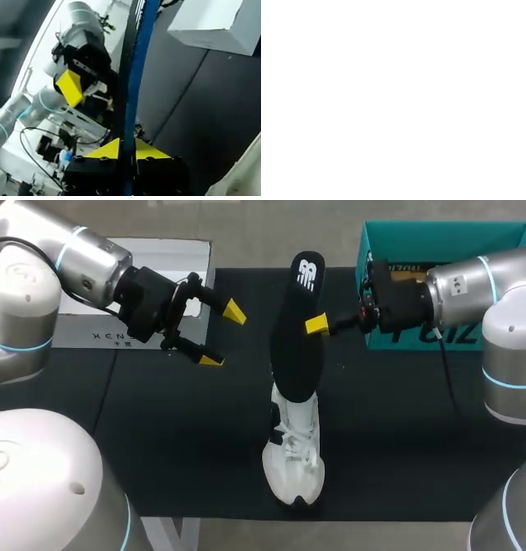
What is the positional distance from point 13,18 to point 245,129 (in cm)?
463.8

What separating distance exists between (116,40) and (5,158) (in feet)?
15.814

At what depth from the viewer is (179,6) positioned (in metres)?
0.983

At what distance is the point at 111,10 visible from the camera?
3.884m

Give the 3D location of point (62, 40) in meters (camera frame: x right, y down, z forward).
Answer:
(-0.137, -0.111, 0.332)

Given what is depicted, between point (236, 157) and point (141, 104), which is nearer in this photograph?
point (236, 157)

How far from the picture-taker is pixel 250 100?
322 millimetres

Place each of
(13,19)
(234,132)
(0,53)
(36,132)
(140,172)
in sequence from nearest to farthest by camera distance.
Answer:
(140,172) → (234,132) → (13,19) → (0,53) → (36,132)

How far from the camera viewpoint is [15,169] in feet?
14.842

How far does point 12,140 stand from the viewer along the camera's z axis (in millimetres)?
4256

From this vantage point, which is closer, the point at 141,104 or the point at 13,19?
the point at 141,104

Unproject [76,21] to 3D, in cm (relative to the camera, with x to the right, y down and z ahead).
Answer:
(-10.7, -14.8, 32.7)

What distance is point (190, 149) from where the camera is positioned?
433 millimetres

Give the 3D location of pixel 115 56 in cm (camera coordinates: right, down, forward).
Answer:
(-19.6, -53.9, 231.5)

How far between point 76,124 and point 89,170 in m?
2.251

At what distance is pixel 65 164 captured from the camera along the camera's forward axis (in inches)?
69.76

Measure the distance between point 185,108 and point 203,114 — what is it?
0.278ft

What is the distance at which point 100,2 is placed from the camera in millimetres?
4316

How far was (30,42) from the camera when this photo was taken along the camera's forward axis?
404.6 centimetres

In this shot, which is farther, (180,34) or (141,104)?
(141,104)

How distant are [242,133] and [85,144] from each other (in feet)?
7.417

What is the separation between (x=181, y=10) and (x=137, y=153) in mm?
699

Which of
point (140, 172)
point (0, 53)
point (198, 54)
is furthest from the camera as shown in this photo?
point (0, 53)
